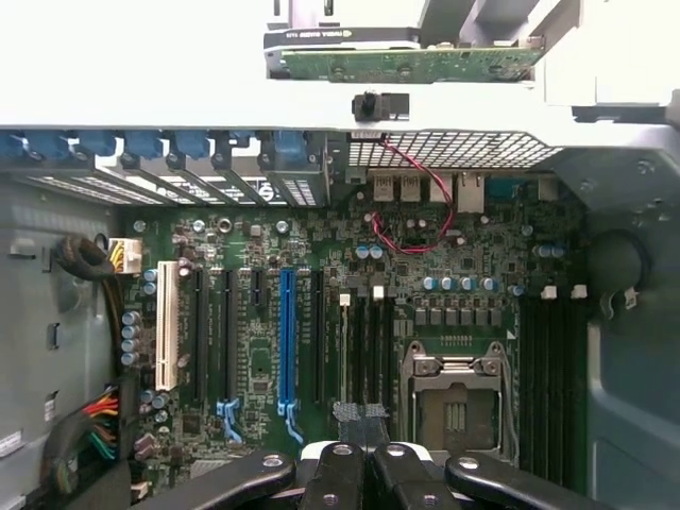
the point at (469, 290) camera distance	29 cm
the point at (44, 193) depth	22 cm
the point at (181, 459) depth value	29 cm
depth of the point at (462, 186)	26 cm
